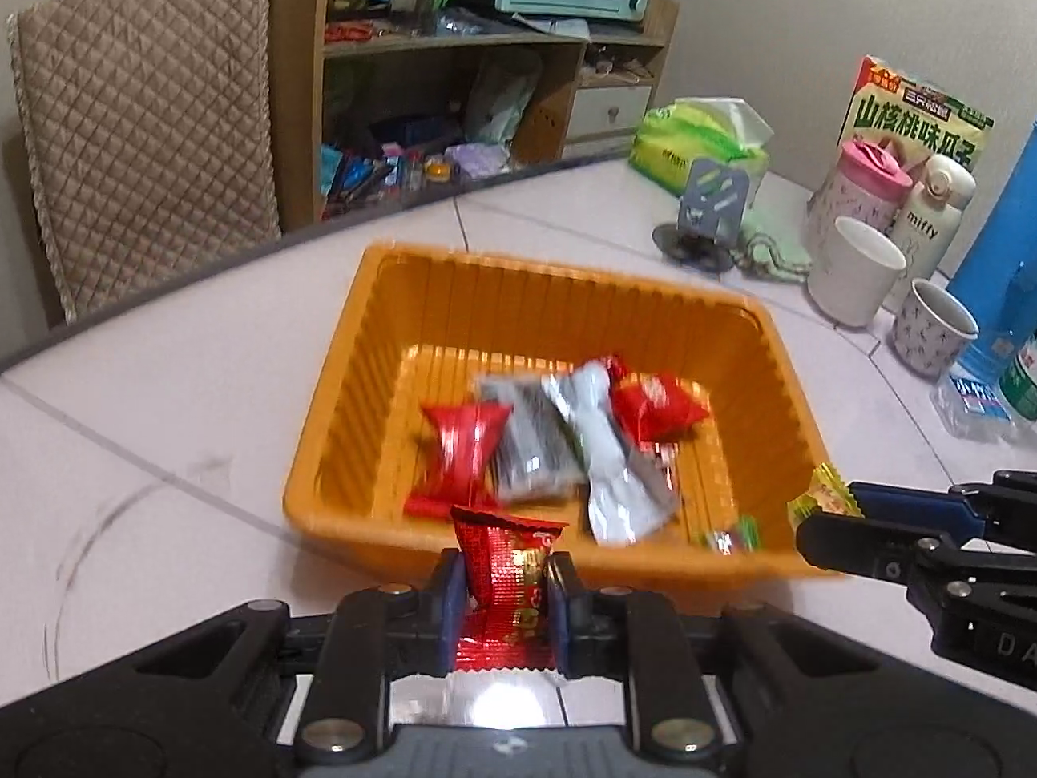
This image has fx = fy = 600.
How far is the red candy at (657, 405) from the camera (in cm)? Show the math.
True size ~ 4.4 cm
Edges: (643, 376), (674, 438)
Size in the image = sqrt((674 - 643)**2 + (438 - 376)**2) = 69 px
Depth = focal length * true size / size in the image = 600 * 4.4 / 69 = 38.3 cm
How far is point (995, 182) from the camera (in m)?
0.820
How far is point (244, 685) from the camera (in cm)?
7.0
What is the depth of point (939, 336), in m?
0.455
